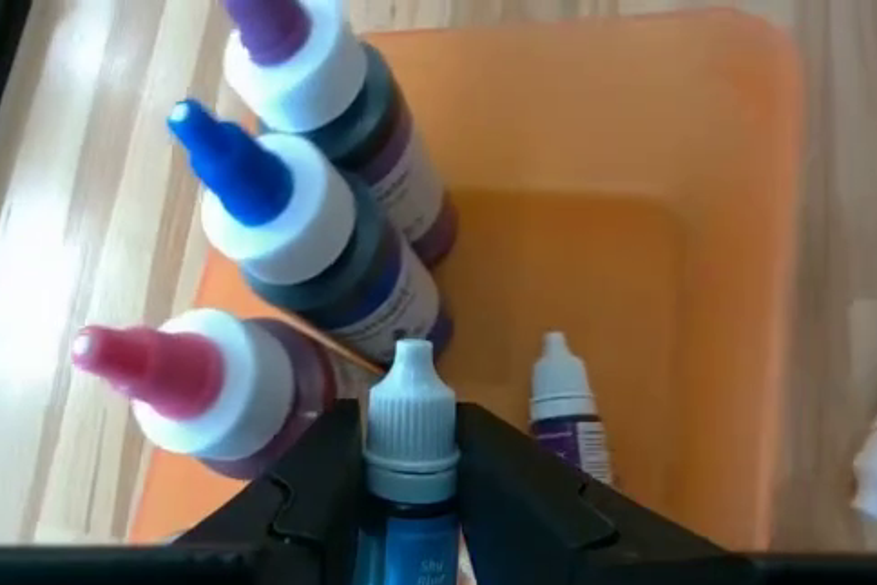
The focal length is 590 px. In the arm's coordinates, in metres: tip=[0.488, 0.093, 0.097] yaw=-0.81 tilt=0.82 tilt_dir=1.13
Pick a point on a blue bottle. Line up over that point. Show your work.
Blue bottle: at (412, 489)
Where the gripper would land: (419, 433)
Gap right in the image: about 0.002 m
Gap up in the image: about -0.012 m
Image right, in the arm's axes = (cos(yaw), sin(yaw)) = (cos(-0.81), sin(-0.81)) = (0.689, -0.724)
Image up, in the arm's axes = (-sin(yaw), cos(yaw)) = (0.724, 0.689)
Move = gap right * image right + gap up * image up = 0.002 * (0.689, -0.724) + (-0.012) * (0.724, 0.689) = (-0.007, -0.010) m
Target = tip + move = (0.488, 0.093) + (-0.007, -0.010) = (0.481, 0.083) m
Distance to move = sqrt((-0.007)^2 + (-0.010)^2) = 0.012 m
Already lined up (within 0.02 m)? 0.012 < 0.02, so yes
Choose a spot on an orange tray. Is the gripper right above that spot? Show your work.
Orange tray: at (723, 272)
Where the gripper would land: (419, 433)
Gap right in the image: about 0.074 m
Gap up in the image: about 0.058 m
Image right, in the arm's axes = (cos(yaw), sin(yaw)) = (cos(-0.81), sin(-0.81)) = (0.689, -0.724)
Image up, in the arm's axes = (-sin(yaw), cos(yaw)) = (0.724, 0.689)
Move = gap right * image right + gap up * image up = 0.074 * (0.689, -0.724) + 0.058 * (0.724, 0.689) = (0.093, -0.014) m
Target = tip + move = (0.488, 0.093) + (0.093, -0.014) = (0.581, 0.079) m
Distance to move = sqrt(0.093^2 + (-0.014)^2) = 0.094 m
Lined up (within 0.02 m)? 0.094 >= 0.02, so no
